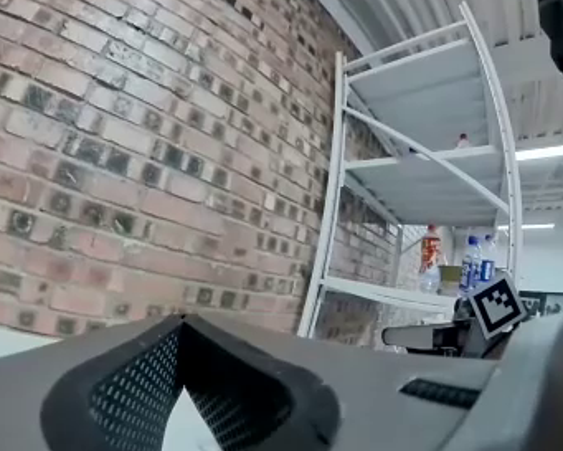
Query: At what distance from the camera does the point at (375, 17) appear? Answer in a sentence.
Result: From the viewpoint of this photo, the point at (375, 17) is 139.8 cm away.
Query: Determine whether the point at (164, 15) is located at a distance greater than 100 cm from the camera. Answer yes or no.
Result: No.
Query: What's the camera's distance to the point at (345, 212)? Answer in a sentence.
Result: Along the camera's viewing axis, the point at (345, 212) is 118.8 cm out.
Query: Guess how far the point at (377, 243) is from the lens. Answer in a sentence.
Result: The point at (377, 243) sits 153.4 cm from the camera.
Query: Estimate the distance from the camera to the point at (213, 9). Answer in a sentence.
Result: The point at (213, 9) has a depth from the camera of 58.3 cm.
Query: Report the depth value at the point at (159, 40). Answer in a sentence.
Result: From the lens, the point at (159, 40) is about 46.2 cm away.
